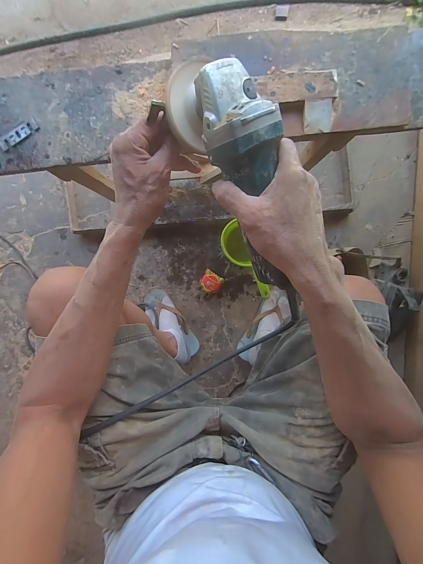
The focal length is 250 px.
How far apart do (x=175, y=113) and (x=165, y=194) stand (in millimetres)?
89

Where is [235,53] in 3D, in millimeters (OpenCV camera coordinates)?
(41, -395, 430)

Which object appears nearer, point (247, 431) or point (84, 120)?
point (247, 431)

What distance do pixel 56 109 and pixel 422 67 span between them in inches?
26.05

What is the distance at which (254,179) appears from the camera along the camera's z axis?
26.3 centimetres

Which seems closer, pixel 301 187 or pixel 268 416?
pixel 301 187

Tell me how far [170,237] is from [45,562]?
2.546 ft

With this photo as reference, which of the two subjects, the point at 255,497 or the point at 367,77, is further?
the point at 367,77

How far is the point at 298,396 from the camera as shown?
0.383m

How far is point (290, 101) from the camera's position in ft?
1.383

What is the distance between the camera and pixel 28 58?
3.244 feet

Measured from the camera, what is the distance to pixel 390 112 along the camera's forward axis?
1.413 feet

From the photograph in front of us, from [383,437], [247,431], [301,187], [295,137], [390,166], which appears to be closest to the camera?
[301,187]

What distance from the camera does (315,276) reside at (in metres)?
0.255

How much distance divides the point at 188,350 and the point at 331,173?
0.773m

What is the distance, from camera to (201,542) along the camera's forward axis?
238mm

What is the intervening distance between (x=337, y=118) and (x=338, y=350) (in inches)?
15.64

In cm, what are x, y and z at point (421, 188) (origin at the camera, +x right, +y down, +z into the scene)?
(68.7, -30.6, 81.5)

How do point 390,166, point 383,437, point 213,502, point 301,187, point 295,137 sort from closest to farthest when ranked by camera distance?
point 301,187 < point 383,437 < point 213,502 < point 295,137 < point 390,166

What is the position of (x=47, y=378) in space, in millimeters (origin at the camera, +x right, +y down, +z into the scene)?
(-205, 121, 313)

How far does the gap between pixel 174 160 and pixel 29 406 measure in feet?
1.162

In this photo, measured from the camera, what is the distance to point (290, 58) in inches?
16.75

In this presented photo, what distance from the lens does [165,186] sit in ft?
1.037
